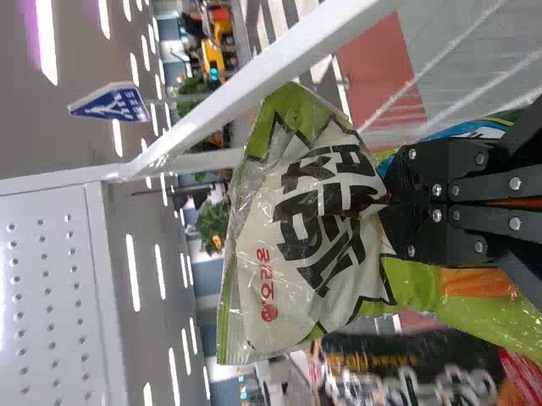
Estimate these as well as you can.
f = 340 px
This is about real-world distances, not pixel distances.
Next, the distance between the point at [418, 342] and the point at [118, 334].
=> 26.7 centimetres.
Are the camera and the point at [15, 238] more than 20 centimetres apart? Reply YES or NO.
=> YES.
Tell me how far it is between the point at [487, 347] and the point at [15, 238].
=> 42.4 centimetres.
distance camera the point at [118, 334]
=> 30.0 centimetres.
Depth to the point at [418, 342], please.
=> 28.9 centimetres.
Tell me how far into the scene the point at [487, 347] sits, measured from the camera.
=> 27.5 centimetres.
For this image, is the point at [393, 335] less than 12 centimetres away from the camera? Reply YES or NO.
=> NO.
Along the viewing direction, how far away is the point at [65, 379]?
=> 28.9 centimetres.
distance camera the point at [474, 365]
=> 26.9 centimetres.
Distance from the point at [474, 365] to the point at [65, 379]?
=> 34.7 centimetres.
